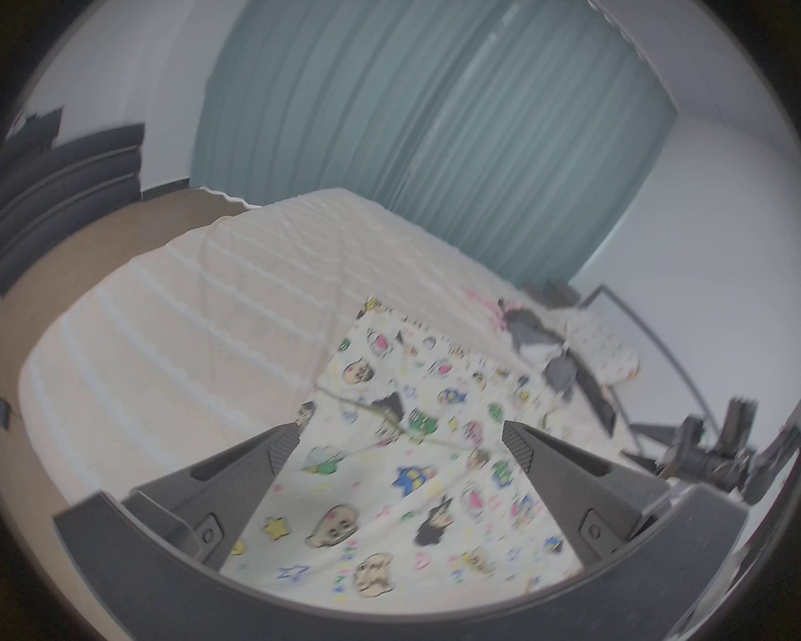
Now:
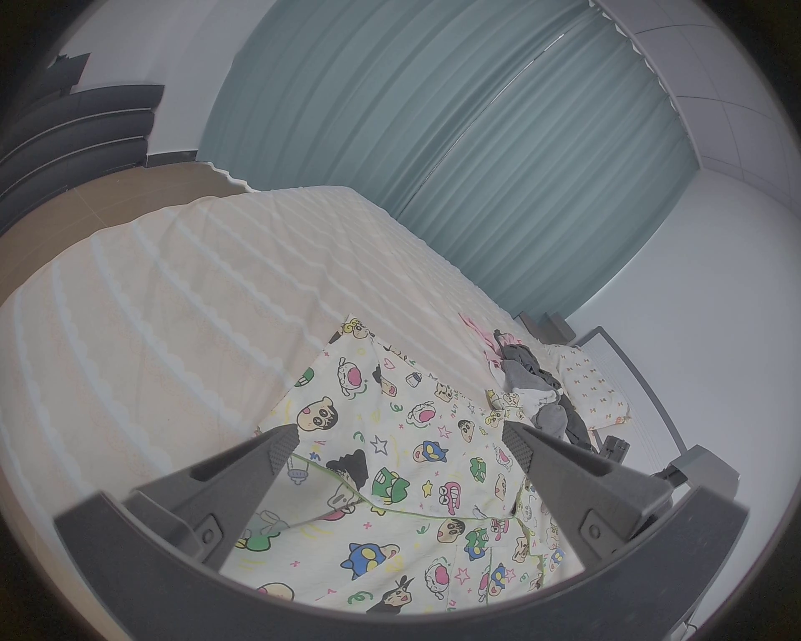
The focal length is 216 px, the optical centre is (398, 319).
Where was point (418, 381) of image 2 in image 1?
[434, 343]
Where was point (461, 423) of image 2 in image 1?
[475, 375]
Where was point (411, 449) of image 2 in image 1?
[435, 394]
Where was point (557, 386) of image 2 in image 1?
[562, 341]
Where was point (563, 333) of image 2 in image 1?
[567, 297]
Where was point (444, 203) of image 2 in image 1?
[434, 187]
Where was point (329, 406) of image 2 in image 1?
[366, 364]
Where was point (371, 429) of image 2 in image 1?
[400, 380]
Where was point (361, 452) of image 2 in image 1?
[397, 394]
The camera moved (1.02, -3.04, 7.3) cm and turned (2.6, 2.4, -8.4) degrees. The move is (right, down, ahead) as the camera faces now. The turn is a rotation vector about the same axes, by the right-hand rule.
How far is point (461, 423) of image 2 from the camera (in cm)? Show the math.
In image 1: (475, 375)
Lens distortion: too large to triangulate
Depth ≈ 35.9 cm
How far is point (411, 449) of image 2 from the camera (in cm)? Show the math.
In image 1: (435, 394)
Lens distortion: too large to triangulate
Depth ≈ 26.5 cm
